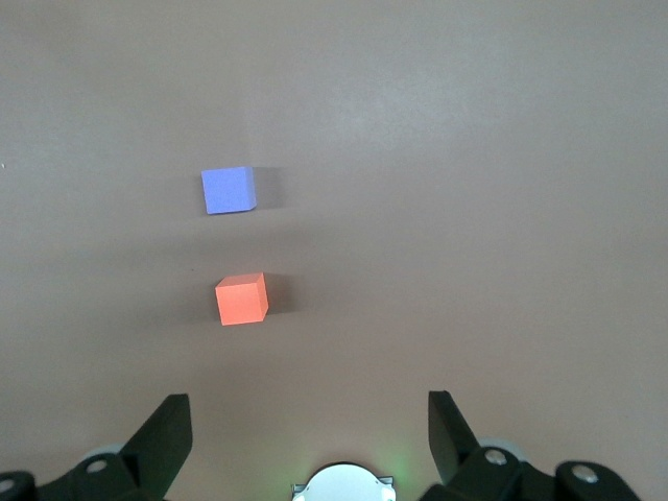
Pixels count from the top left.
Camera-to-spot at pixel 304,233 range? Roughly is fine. 0.63 m.
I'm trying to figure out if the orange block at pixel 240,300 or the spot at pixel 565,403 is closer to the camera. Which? The orange block at pixel 240,300.
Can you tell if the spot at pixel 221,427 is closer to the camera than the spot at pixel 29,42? No.
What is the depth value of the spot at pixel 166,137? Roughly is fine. 0.59 m.
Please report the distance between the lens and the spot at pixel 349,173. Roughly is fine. 0.61 m.
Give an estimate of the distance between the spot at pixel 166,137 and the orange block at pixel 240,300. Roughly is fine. 0.26 m.
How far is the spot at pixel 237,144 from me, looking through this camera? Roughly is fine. 0.60 m.
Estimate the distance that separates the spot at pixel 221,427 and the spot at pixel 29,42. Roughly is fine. 0.66 m.
